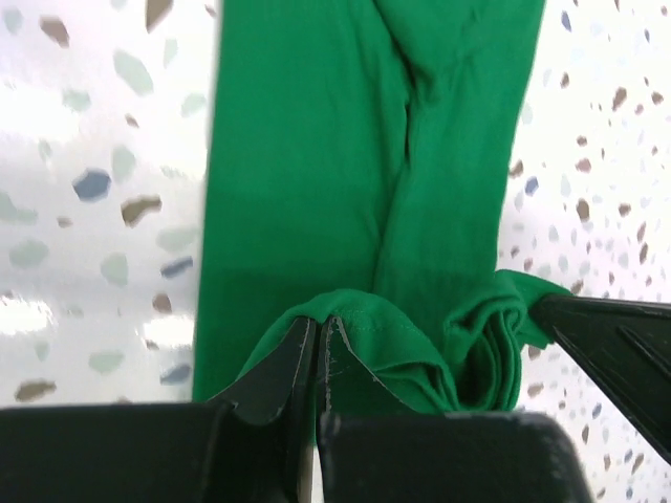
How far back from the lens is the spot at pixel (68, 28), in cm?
17.4 cm
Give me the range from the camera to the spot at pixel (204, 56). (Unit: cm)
19.9 cm
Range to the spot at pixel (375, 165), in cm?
25.2 cm
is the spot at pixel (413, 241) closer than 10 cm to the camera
no
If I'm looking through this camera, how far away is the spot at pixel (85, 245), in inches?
7.4 in
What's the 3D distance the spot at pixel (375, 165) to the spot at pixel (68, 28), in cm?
16.4 cm
